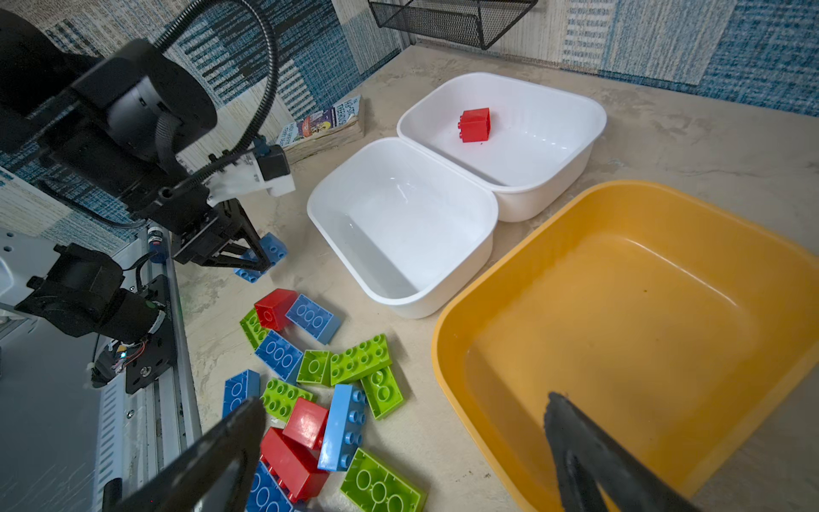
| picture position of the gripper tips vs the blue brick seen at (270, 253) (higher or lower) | Lower |
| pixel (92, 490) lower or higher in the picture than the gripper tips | Lower |
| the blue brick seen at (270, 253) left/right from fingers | Left 17 centimetres |
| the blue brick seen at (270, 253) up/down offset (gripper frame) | Down 8 centimetres |
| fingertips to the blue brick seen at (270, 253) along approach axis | 28 centimetres |
